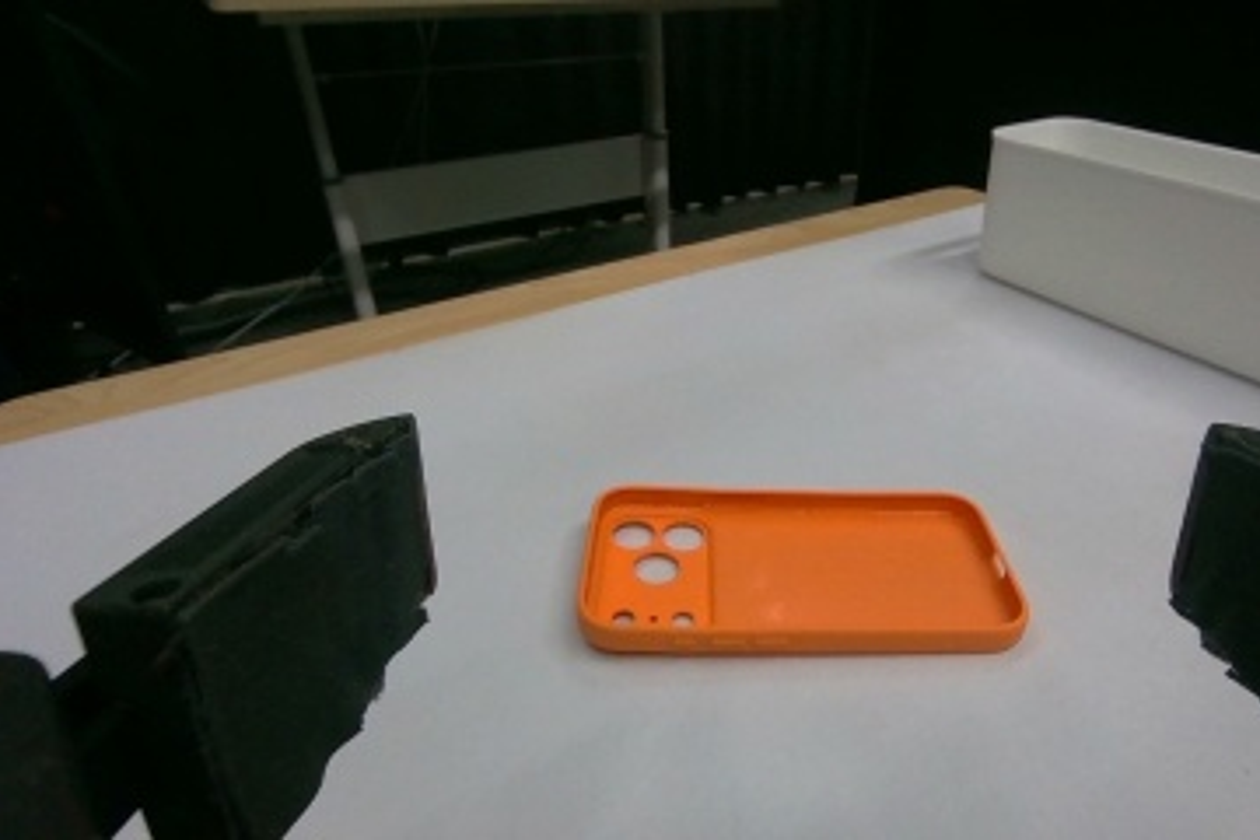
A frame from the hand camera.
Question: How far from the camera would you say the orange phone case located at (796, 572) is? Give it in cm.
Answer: Roughly 28.0 cm.

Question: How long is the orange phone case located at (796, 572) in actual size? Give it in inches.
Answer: Roughly 6.1 in.

